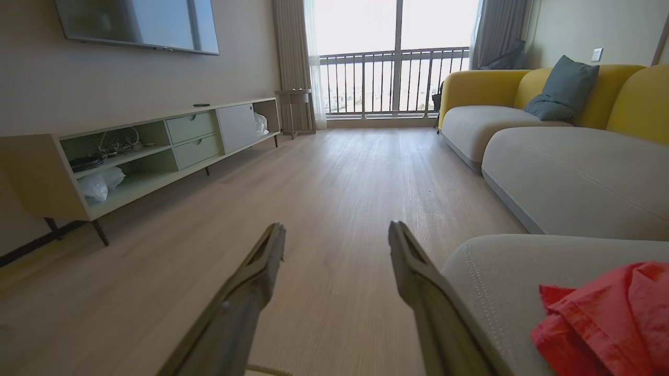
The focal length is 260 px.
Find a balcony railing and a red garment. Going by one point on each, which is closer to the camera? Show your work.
Balcony railing: at (363, 77), depth ≈ 342.6 cm
Red garment: at (600, 336), depth ≈ 21.6 cm
Compare the depths: 21.6 < 342.6
Answer: red garment
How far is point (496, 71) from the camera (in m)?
2.196
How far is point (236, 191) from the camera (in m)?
1.600
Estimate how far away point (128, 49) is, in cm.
149.0
